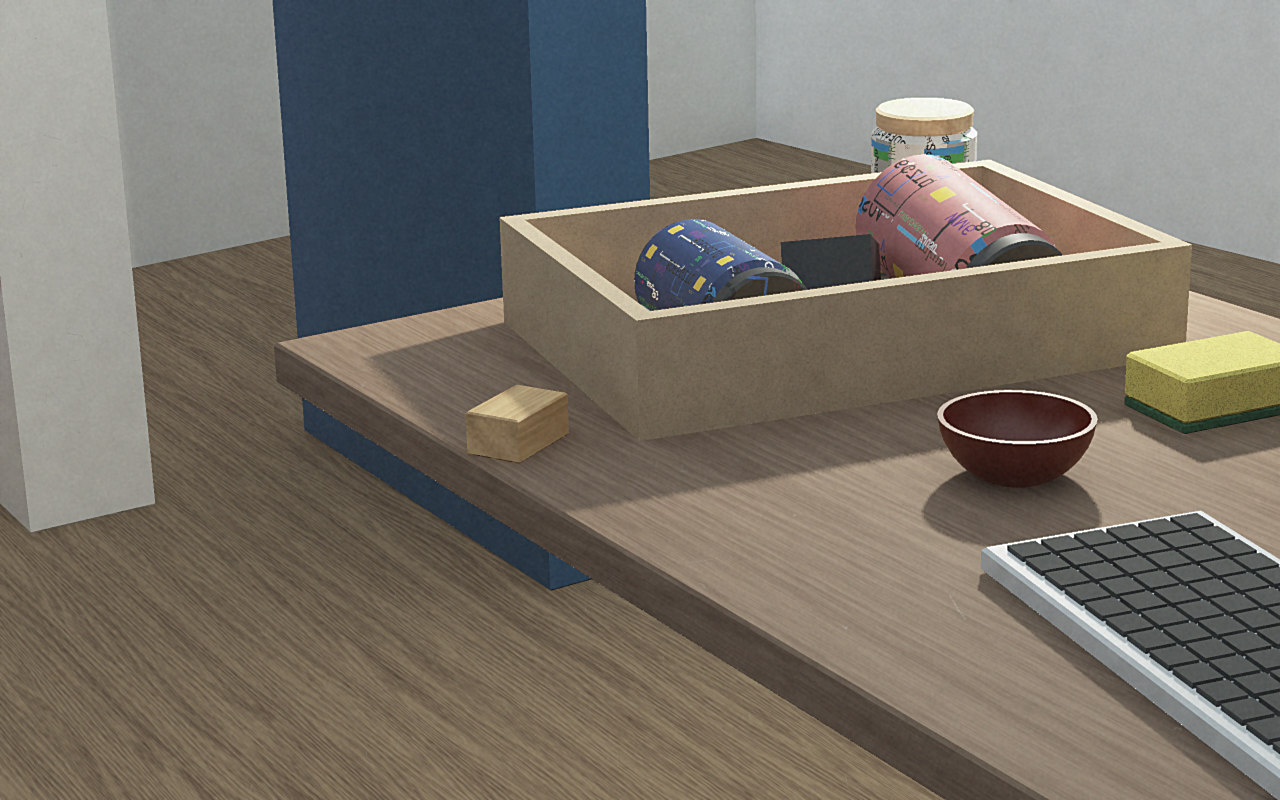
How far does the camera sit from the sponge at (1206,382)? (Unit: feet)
4.4 ft.
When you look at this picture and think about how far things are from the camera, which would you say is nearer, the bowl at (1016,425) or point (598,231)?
The bowl at (1016,425).
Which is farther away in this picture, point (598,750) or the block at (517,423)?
Point (598,750).
